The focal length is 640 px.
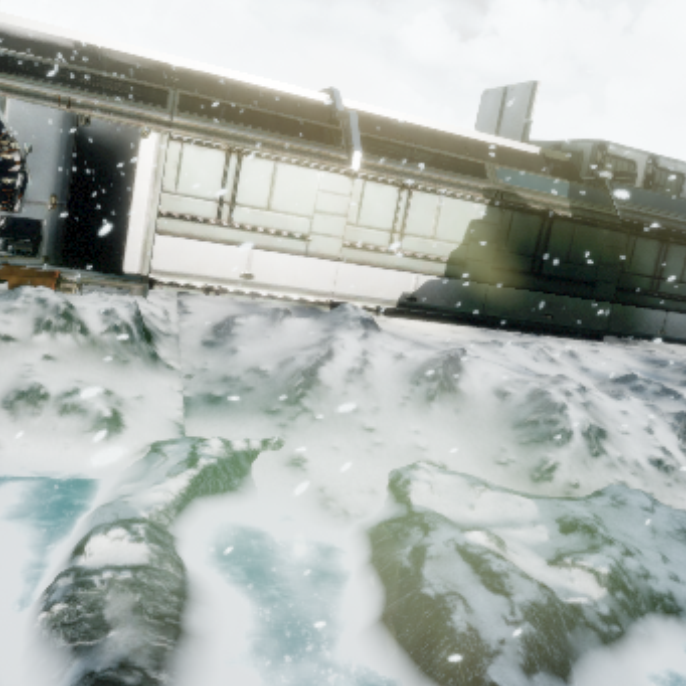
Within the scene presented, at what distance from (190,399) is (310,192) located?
5.46m

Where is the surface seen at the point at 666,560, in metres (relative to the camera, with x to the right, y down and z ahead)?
(3.58, 2.36, 7.08)

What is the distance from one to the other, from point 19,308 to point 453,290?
868 centimetres

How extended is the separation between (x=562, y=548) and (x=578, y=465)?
2.32m

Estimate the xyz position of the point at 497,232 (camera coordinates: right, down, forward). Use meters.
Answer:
(3.53, -2.53, 14.15)

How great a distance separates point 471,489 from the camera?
26.2 feet

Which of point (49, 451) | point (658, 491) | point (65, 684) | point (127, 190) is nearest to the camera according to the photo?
point (65, 684)

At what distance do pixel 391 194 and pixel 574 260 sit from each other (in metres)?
4.97

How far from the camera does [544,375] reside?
36.1ft

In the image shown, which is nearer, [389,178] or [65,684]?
[65,684]

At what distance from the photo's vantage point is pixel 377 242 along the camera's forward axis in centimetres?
1341

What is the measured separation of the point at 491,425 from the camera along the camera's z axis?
954 cm

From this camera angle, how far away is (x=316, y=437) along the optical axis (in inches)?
336

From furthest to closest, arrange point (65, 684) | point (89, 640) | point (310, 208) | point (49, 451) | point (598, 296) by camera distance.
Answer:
point (598, 296), point (310, 208), point (49, 451), point (89, 640), point (65, 684)

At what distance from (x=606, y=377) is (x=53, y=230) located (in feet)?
35.9

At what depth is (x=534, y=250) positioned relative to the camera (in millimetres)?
14542

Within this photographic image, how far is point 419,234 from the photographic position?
1363 centimetres

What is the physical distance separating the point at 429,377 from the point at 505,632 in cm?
513

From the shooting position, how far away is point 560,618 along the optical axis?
18.5ft

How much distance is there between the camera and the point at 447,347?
12.1 metres

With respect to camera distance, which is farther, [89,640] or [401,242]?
[401,242]

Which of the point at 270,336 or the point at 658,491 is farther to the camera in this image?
the point at 270,336

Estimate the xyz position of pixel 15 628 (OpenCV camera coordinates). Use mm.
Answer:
(-2387, 2068, 5115)
